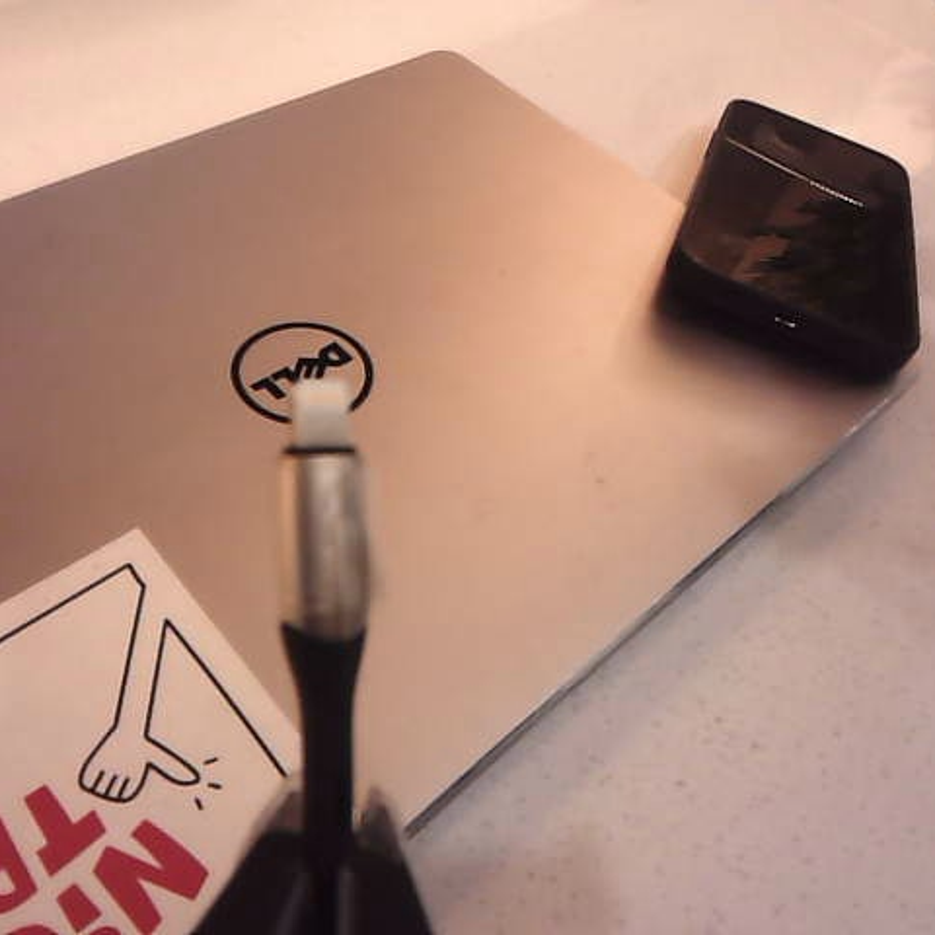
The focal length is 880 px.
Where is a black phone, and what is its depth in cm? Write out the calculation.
Pixel: (793, 252)
Edges: (691, 196), (913, 280)
Span in the image = sqrt((913 - 691)^2 + (280 - 196)^2) = 237 px
True span: about 8.0 cm
Distance = focal length * true span / span in the image = 880 * 8.0 / 237 = 29.7 cm
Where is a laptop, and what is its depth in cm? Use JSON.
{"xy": [36, 378], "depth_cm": 24.0}
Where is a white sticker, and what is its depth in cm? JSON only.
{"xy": [65, 768], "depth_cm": 18.0}
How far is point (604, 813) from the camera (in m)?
0.209
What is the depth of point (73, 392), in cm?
23.8
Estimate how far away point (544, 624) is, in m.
0.213
